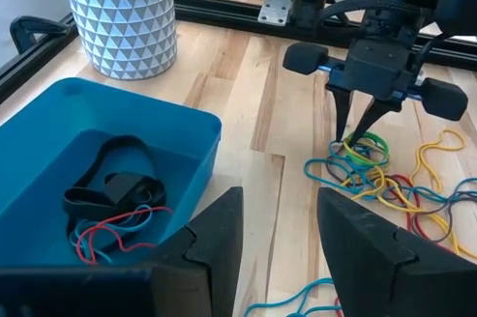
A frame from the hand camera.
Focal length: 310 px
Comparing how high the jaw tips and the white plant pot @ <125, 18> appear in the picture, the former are lower.
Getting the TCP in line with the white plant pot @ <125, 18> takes 0.165 metres left and 0.072 metres up.
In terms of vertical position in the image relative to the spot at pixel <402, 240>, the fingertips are further up.
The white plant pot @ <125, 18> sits 0.374 metres from the camera.
